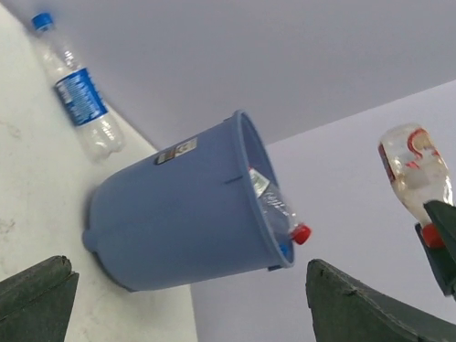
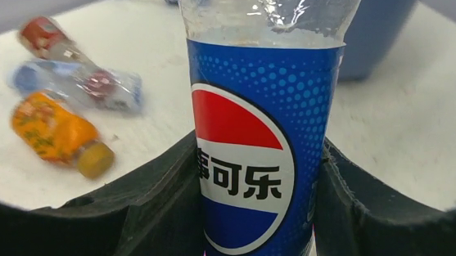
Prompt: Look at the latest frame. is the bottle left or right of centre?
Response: left

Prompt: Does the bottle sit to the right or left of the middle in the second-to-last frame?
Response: left

